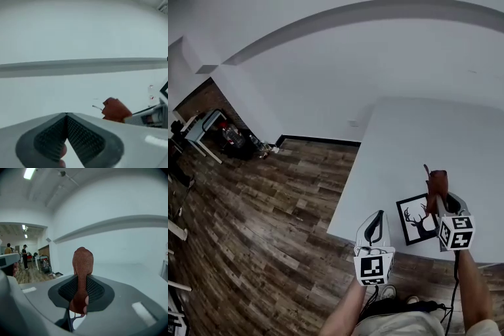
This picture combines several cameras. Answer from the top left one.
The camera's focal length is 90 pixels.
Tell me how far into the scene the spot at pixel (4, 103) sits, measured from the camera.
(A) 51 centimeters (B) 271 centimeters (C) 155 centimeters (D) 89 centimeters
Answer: D
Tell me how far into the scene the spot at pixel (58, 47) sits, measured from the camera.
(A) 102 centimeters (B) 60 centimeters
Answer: A
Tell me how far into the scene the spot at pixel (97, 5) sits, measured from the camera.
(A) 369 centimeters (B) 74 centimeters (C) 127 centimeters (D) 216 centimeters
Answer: C
